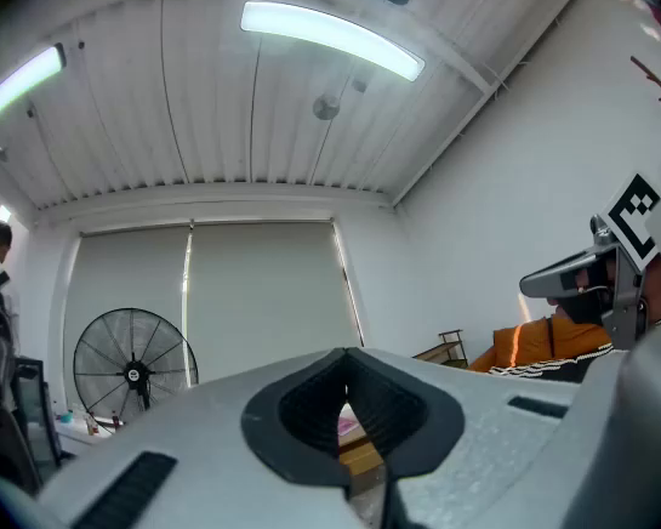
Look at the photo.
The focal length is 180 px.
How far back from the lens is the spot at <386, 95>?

approximately 132 cm

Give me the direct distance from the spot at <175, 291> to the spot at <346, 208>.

approximately 226 cm

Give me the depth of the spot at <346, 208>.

approximately 243 cm

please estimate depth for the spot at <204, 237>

approximately 187 cm

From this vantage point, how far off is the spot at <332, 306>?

approximately 201 cm

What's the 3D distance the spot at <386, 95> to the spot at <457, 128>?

approximately 94 cm

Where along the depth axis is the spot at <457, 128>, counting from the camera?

approximately 150 cm

